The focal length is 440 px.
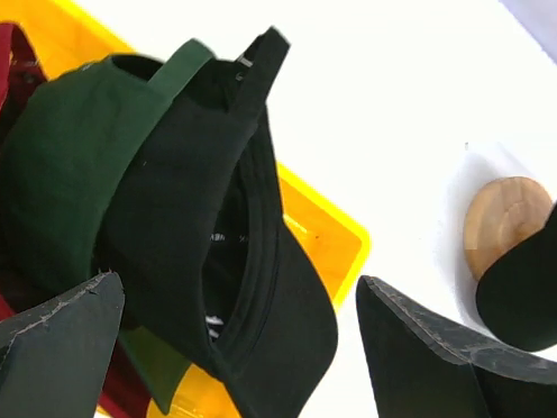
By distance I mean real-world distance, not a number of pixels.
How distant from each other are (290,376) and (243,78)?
21.4 cm

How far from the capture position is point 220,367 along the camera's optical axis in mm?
244

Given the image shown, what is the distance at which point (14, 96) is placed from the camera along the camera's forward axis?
316 mm

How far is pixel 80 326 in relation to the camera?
0.368 feet

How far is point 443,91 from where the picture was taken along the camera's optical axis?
556 mm

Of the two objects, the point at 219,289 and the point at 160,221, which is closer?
the point at 160,221

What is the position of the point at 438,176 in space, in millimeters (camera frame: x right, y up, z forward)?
(193, 38, 547)

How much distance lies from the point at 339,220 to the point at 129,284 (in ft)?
0.733

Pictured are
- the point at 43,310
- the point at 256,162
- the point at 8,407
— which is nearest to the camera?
the point at 8,407

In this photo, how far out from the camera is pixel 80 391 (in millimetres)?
111

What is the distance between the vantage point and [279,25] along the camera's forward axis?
18.22 inches

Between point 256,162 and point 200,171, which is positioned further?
point 256,162

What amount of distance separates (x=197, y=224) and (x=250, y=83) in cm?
9.4

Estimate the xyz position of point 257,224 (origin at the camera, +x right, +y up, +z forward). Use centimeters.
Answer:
(-1.6, -1.1, 32.7)

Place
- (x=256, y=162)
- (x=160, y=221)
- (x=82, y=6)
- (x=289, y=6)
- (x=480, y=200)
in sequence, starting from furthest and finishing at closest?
(x=480, y=200) → (x=289, y=6) → (x=82, y=6) → (x=256, y=162) → (x=160, y=221)

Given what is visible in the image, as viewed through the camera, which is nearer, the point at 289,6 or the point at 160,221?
the point at 160,221

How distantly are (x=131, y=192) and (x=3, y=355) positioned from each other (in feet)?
0.542

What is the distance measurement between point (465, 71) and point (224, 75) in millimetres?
409

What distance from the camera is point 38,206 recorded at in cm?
24.3

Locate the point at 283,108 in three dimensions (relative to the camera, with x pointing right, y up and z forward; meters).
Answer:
(0.005, 0.103, 0.461)

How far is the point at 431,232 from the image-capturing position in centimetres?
54.0

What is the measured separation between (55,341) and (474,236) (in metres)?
0.538

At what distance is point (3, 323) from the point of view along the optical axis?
0.095m
